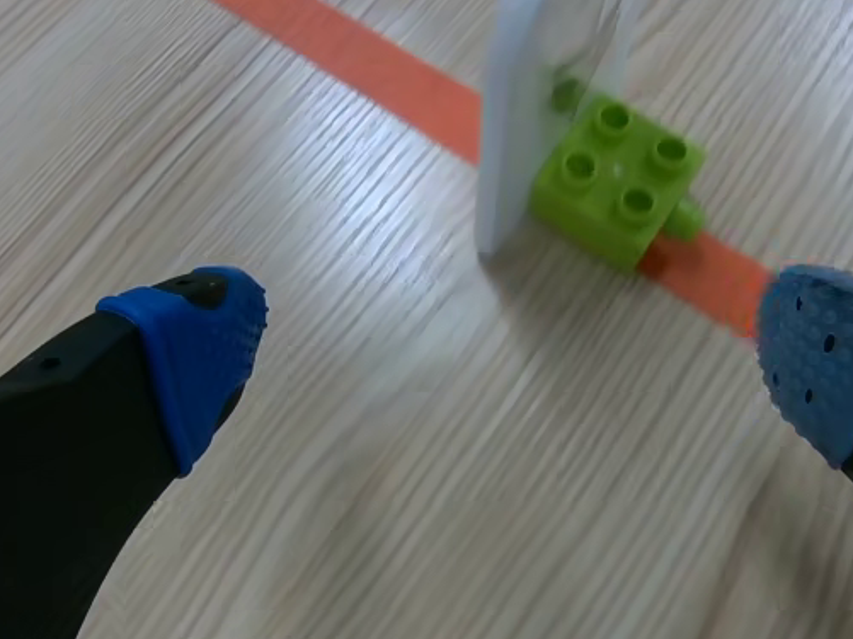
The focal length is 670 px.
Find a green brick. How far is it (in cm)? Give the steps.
Location: (610, 188)
Edge pixels: (589, 251), (662, 128)
Size in pixels = √((662 − 589)² + (251 − 128)²) = 143 px
Actual size ≈ 3.6 cm
Depth = focal length × actual size / size in pixels = 670 × 3.6 / 143 = 16.9 cm
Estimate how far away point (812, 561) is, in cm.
15.3
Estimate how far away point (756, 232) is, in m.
0.180
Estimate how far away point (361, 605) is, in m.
0.157
